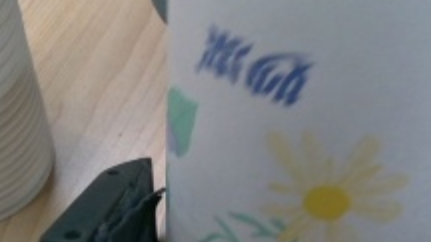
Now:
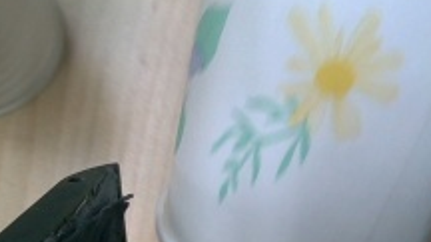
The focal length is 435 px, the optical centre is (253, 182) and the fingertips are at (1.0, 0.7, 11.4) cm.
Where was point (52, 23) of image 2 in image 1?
[47, 155]
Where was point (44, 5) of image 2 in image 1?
[44, 138]
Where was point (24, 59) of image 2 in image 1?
[14, 179]
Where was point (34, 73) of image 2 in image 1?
[17, 194]
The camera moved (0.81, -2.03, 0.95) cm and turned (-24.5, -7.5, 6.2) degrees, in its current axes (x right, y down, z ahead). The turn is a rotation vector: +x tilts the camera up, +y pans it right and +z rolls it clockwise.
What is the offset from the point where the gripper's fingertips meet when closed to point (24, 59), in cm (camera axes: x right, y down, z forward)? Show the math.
Match in image 1: (14, 179)
Lens distortion: small
Without the rotation = (14, 179) rotated by (24.5, 7.5, -6.2) degrees = (58, 12)
Shift in y = 12 − 59 = -47 px
Pixels from centre = 12 − 182 = -170 px
Depth = (focal length × move down − pixels from centre × move ahead) / shift = (435 × (-2.03) − (-170) × 0.95) / (-47) = (-883.05 − (-161.5)) / (-47) = -721.55 / (-47) = 15.4 cm
Right of the camera = (x − centre x) × depth / focal length = (24 − 253) × 15.4 / 435 = -8.1 cm
Down from the camera = (y − centre y) × depth / focal length = (59 − 182) × 15.4 / 435 = -4.4 cm
From the fingertips = (right, down, depth) − fingertips = (-8.1, -4.4, 15.4) − (1.0, 0.7, 11.4) = (-9.1, -5.1, 4.0) cm
Between the fingers? no
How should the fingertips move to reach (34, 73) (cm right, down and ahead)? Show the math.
Match in image 1: (17, 194)
Lens distortion: small
Without the rotation = (17, 194) rotated by (24.5, 7.5, -6.2) degrees = (66, 28)
Shift in y = 28 − 73 = -45 px
Pixels from centre = 28 − 182 = -154 px
Depth = (focal length × move down − pixels from centre × move ahead) / shift = (435 × (-2.03) − (-154) × 0.95) / (-45) = (-883.05 − (-146.3)) / (-45) = -736.75 / (-45) = 16.4 cm
Right of the camera = (x − centre x) × depth / focal length = (34 − 253) × 16.4 / 435 = -8.3 cm
Down from the camera = (y − centre y) × depth / focal length = (73 − 182) × 16.4 / 435 = -4.1 cm
From the fingertips = (right, down, depth) − fingertips = (-8.3, -4.1, 16.4) − (1.0, 0.7, 11.4) = (-9.3, -4.8, 5.0) cm
Between the fingers? no
